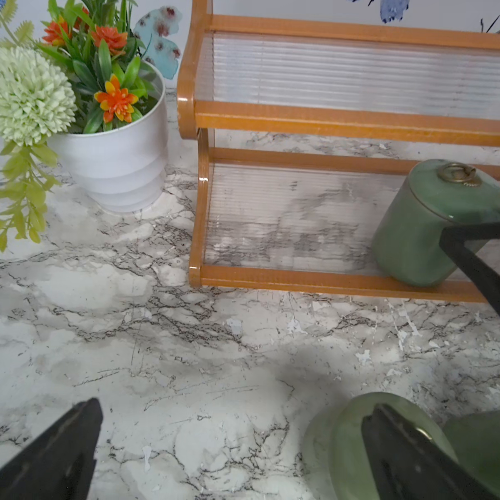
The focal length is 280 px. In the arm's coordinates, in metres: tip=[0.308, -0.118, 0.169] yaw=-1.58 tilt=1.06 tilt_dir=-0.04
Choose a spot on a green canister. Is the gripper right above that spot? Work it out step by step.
Green canister: pixel (446, 195)
Where the gripper would land: (217, 438)
Offset right in the picture ≈ 0.173 m
Offset up in the picture ≈ 0.147 m
Picture right, in the arm's axes = (cos(yaw), sin(yaw)) = (cos(-1.58), sin(-1.58)) = (-0.009, -1.000)
Picture up, in the arm's axes = (-sin(yaw), cos(yaw)) = (1.000, -0.009)
Move = offset right * picture right + offset up * picture up = 0.173 * (-0.009, -1.000) + 0.147 * (1.000, -0.009) = (0.145, -0.174) m
Goal = tip + move = (0.308, -0.118) + (0.145, -0.174) = (0.453, -0.292) m
Length of the move = sqrt(0.145^2 + (-0.174)^2) = 0.226 m
Lined up (within 0.02 m)? 0.226 >= 0.02, so no
